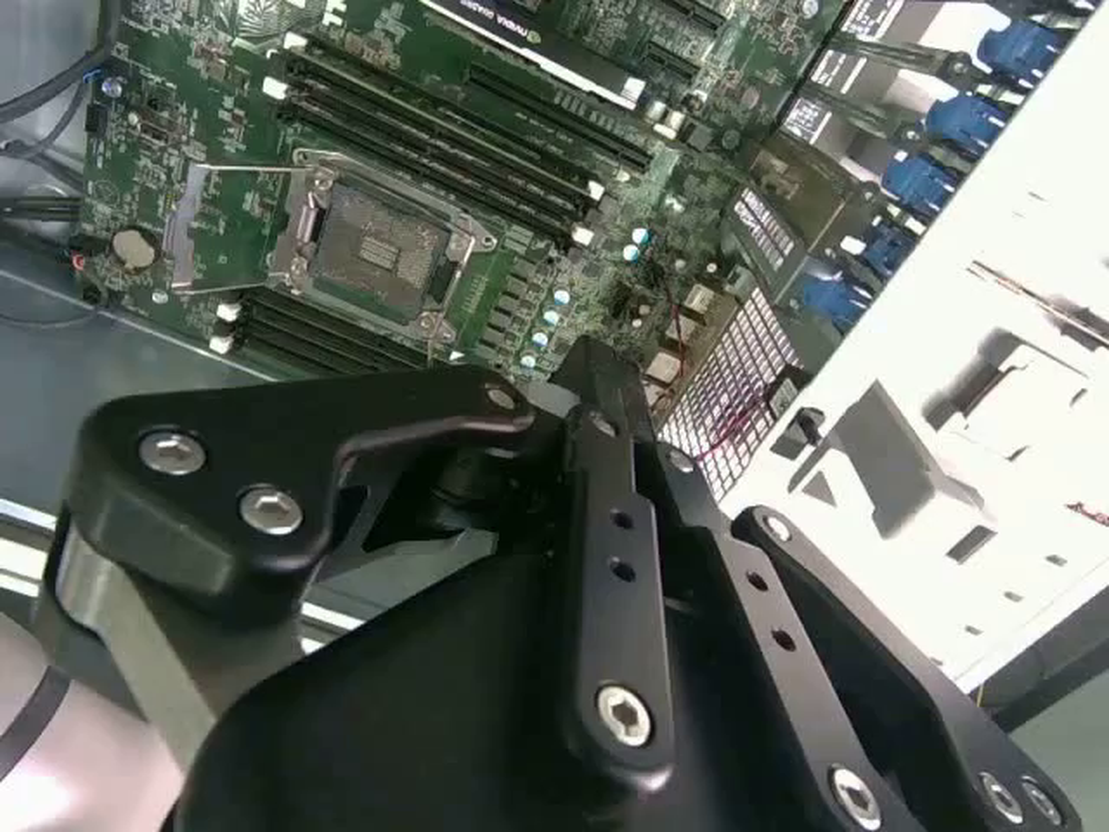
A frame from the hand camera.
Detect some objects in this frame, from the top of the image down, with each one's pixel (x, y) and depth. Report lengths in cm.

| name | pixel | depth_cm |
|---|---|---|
| black cable | [108, 30] | 28.5 |
| blue cable connector | [1024, 51] | 18.5 |
| blue cable connector | [969, 122] | 19.0 |
| black cable | [71, 179] | 34.4 |
| blue cable connector | [924, 186] | 20.1 |
| green computer motherboard | [288, 188] | 33.0 |
| black cable | [44, 208] | 34.9 |
| white metal panel | [1033, 212] | 33.3 |
| blue cable connector | [888, 245] | 21.5 |
| blue cable connector | [841, 302] | 21.9 |

